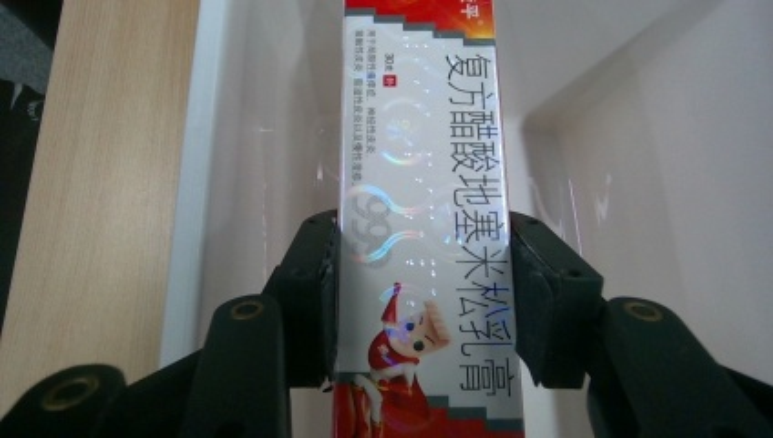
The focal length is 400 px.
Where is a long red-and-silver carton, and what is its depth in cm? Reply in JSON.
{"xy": [423, 210], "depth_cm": 9.0}
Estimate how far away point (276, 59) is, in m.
0.16
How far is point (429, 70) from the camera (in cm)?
9.7
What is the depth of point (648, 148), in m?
0.17
